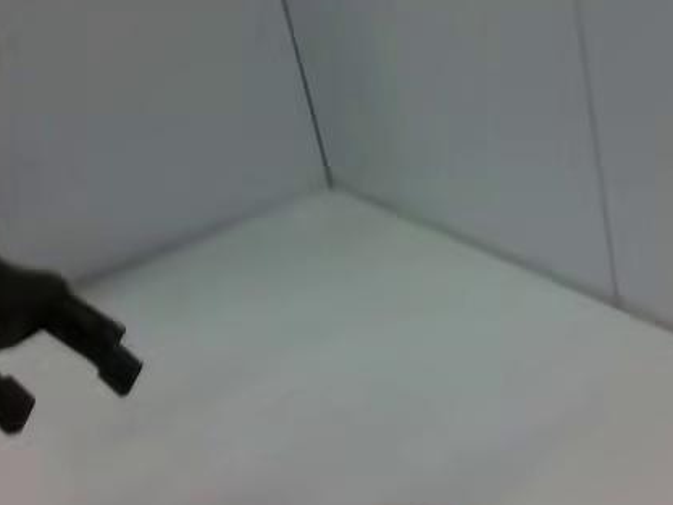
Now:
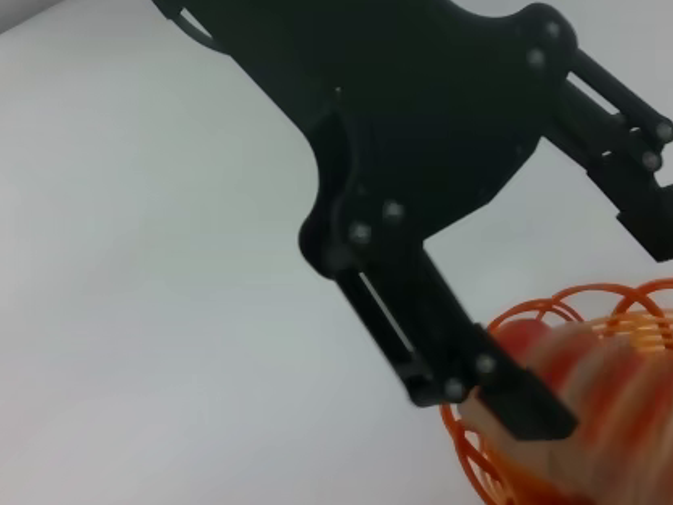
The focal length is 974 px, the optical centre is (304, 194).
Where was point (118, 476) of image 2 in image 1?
out of view
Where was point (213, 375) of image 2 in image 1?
out of view
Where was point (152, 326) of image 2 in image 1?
out of view
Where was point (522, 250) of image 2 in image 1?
out of view
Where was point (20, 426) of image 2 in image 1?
out of view
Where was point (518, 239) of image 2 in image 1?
out of view
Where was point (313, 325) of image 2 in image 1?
out of view
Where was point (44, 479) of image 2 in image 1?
out of view
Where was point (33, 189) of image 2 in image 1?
out of view
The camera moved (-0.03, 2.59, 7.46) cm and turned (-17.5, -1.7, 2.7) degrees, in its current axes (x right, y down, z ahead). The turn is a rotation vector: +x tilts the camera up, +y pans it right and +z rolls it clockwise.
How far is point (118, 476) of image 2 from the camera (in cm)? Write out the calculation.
Match in image 1: out of view, so can't triangulate
Depth by eye ≈ 42.6 cm
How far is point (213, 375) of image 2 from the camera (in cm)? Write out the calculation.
Match in image 1: out of view, so can't triangulate
Depth by eye ≈ 45.3 cm
